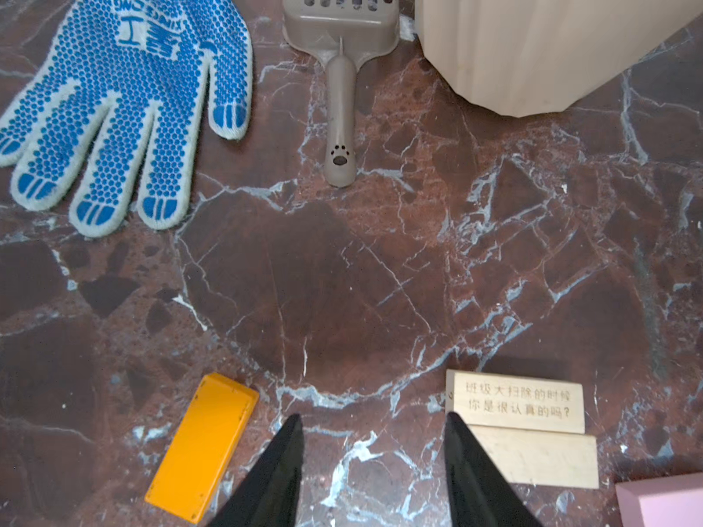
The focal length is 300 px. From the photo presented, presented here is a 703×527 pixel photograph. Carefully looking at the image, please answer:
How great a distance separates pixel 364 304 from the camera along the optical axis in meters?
0.18

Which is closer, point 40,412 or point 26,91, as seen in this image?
point 40,412

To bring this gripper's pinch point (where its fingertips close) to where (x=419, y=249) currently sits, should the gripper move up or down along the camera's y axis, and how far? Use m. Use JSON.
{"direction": "up", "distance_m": 0.059}

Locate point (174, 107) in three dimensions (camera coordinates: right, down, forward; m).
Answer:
(-0.115, -0.096, 0.202)

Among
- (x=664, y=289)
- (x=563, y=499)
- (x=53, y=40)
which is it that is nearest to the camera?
(x=563, y=499)

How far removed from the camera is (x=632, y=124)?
0.21 meters

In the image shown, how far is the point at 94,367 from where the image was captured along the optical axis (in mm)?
174

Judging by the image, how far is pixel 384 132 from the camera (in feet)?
0.68

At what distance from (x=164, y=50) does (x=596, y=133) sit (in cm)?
31.6

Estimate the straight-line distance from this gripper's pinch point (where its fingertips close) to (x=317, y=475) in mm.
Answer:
93

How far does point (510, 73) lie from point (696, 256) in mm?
181

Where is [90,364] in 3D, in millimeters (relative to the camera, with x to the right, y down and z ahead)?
(-145, 53, 174)

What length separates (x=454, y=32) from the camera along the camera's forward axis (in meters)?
0.17

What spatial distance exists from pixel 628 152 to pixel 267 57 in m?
0.28

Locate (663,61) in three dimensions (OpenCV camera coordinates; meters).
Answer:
(0.257, -0.156, 0.226)

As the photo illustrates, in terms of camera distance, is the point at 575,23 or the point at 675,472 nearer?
the point at 575,23

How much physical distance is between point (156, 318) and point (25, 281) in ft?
0.26

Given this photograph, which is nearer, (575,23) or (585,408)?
(575,23)

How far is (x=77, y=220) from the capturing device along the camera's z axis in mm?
185

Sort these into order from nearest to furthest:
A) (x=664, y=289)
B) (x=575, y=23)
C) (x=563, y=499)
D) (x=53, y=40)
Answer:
(x=575, y=23), (x=563, y=499), (x=664, y=289), (x=53, y=40)

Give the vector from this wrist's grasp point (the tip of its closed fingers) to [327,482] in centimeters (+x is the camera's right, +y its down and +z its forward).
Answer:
(-1.8, 6.1, 6.9)

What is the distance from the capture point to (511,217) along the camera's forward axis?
19.6cm

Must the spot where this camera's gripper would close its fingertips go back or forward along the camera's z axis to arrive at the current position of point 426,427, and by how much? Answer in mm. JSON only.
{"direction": "forward", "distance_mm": 75}

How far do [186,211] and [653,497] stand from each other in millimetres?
309

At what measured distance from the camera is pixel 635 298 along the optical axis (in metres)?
0.19

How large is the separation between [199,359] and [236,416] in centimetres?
4.0

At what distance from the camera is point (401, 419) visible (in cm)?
17.0
